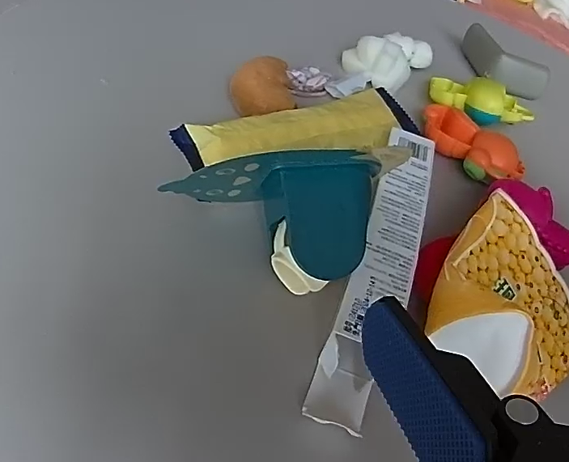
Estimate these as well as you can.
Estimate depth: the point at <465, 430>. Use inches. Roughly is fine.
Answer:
It's about 3 in away.
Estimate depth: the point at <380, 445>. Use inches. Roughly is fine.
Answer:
It's about 7 in away.
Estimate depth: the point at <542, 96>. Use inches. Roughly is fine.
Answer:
It's about 16 in away.
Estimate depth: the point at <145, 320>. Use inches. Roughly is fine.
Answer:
It's about 8 in away.
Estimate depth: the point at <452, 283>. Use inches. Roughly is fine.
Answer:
It's about 8 in away.
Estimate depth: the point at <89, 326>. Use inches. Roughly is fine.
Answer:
It's about 8 in away.
